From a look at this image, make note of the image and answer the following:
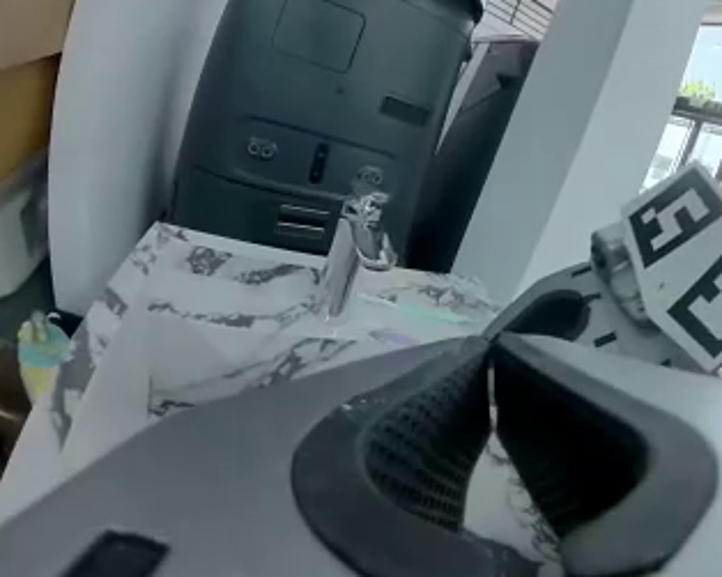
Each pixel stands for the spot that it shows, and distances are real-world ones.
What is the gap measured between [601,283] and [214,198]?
70.9 cm

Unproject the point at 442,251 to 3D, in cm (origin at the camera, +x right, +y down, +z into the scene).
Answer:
(25.9, -11.3, 111.5)

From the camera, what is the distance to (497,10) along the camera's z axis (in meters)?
4.356

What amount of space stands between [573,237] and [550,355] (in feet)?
1.789

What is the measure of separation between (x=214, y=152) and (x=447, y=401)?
0.707m

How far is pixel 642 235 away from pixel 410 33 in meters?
0.648

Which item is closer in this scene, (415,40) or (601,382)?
(601,382)

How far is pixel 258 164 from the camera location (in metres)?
0.678

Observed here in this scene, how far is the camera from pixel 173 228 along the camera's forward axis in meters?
0.419

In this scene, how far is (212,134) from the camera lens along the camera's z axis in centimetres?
64.7

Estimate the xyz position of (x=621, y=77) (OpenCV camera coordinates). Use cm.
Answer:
(39.4, -31.6, 35.9)

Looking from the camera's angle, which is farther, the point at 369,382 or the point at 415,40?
the point at 415,40

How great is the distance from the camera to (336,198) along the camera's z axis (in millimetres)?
744

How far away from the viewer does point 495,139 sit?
879 mm

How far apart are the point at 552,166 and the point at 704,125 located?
20.963ft

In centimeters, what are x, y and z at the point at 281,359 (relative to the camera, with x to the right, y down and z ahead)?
(-8.9, 8.0, 41.9)

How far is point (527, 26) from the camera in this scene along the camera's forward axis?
174.06 inches

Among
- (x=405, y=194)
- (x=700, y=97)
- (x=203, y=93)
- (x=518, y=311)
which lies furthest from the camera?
(x=700, y=97)

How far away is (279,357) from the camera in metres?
0.417

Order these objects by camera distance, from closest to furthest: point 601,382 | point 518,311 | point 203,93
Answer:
point 601,382 → point 518,311 → point 203,93

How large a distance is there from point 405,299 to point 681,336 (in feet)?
1.258

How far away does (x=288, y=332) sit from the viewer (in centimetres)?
40.4

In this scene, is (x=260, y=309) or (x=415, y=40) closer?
(x=260, y=309)
